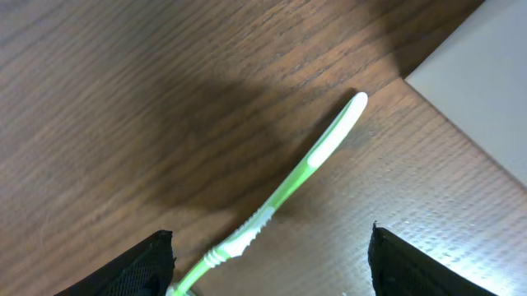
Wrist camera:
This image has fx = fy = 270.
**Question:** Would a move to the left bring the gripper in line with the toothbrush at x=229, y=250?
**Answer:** yes

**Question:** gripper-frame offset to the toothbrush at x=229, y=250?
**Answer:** left: 2.0 centimetres, down: 4.9 centimetres, forward: 4.3 centimetres

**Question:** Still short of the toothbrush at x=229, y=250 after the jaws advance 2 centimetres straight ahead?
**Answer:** yes

